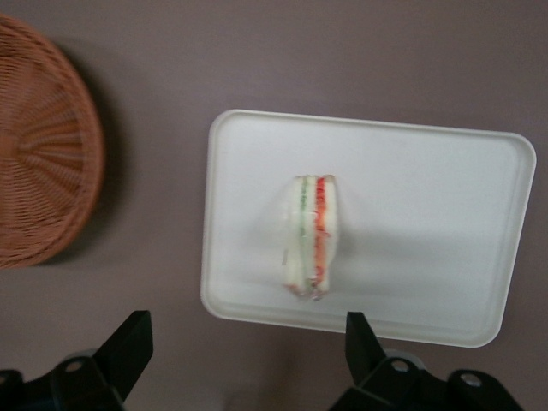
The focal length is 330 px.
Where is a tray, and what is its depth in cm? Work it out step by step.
Pixel: (428, 223)
Edges: (204, 215), (518, 242)
Size in pixels = √((518 − 204)² + (242 − 215)²) = 315 px
Actual size ≈ 38.5 cm
Distance from the camera = focal length × actual size / size in pixels = 330 × 38.5 / 315 = 40.3 cm
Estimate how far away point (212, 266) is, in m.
0.433
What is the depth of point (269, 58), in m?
0.390
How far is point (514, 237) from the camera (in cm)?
39.6
